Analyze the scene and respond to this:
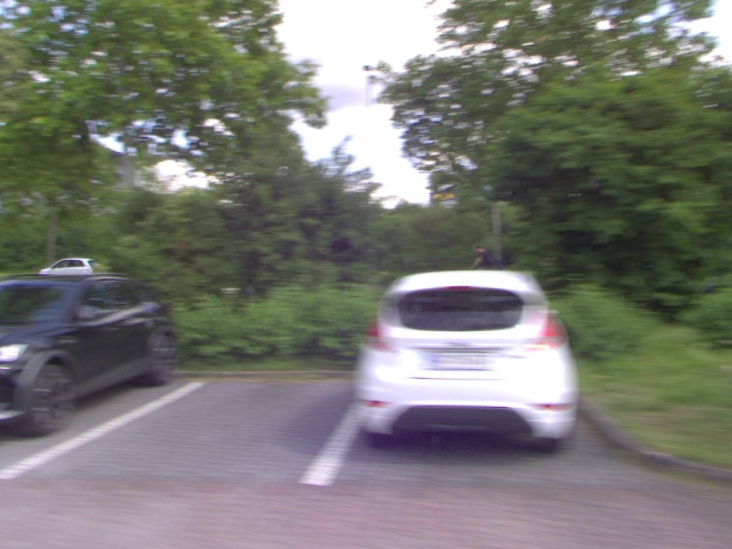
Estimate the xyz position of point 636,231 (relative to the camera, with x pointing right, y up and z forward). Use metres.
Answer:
(5.13, 0.79, 12.50)

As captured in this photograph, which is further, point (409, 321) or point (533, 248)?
point (533, 248)

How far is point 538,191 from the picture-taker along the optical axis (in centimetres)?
1441

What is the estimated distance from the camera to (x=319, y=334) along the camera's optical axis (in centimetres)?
1015

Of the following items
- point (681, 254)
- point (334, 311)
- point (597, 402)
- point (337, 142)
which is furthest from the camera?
point (337, 142)

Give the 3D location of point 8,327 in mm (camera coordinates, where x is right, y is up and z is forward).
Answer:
(-3492, -499, 6276)

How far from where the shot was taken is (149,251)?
1475 cm

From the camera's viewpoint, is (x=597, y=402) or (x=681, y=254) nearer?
(x=597, y=402)

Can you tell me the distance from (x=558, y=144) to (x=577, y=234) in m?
3.12

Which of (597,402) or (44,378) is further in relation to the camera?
(597,402)

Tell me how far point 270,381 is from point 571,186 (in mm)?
7349

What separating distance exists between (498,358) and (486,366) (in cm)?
12

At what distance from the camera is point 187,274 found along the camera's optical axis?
566 inches

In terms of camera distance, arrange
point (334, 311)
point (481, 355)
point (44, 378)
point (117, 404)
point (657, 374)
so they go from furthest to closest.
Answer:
point (334, 311), point (657, 374), point (117, 404), point (44, 378), point (481, 355)

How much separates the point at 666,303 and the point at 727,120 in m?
3.51

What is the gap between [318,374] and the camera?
9.16 meters

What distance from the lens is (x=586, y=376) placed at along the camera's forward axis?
8087mm

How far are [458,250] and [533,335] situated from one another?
9.25m

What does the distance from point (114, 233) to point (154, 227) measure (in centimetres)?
96

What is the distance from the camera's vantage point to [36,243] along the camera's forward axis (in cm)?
5849

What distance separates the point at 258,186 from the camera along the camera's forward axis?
14810mm

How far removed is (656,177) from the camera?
12092mm

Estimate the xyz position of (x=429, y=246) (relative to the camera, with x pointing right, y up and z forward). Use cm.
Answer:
(142, 59, 1452)
